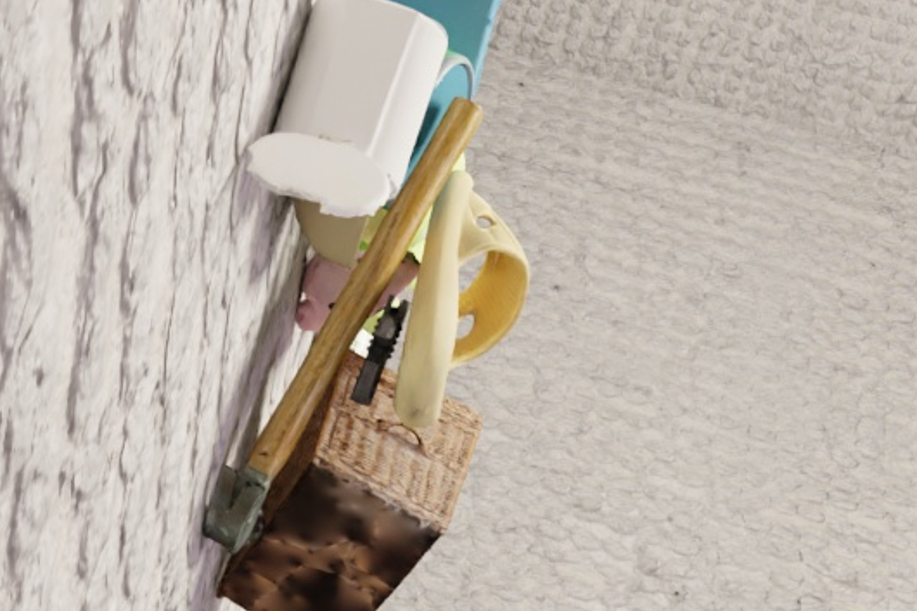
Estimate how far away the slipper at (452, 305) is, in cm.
110.1
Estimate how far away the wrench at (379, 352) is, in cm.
111.2
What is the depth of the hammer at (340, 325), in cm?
103.8
